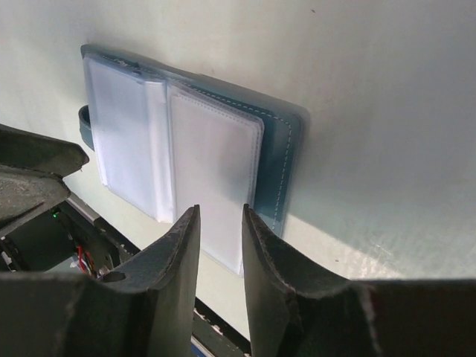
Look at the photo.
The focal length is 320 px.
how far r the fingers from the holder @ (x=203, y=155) 0.032m
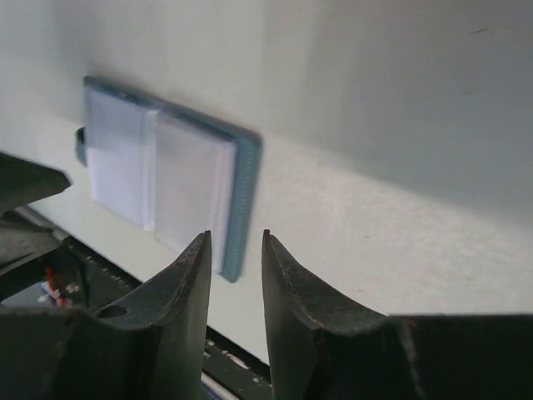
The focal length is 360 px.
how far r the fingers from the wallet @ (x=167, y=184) 0.106m
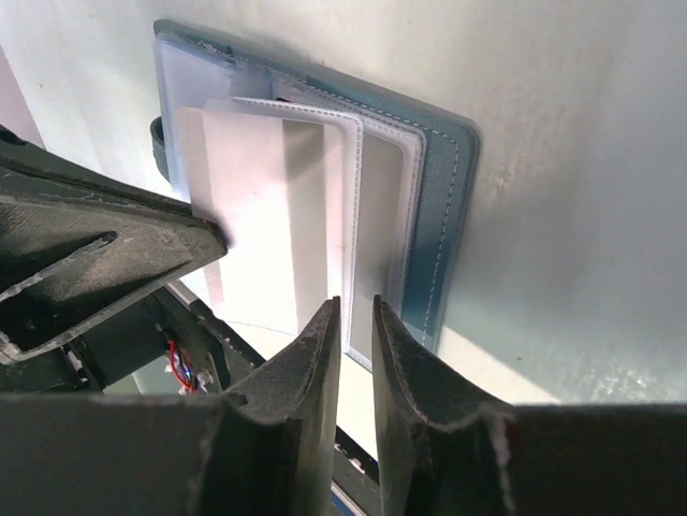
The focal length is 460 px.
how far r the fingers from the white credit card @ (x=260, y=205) 0.046m
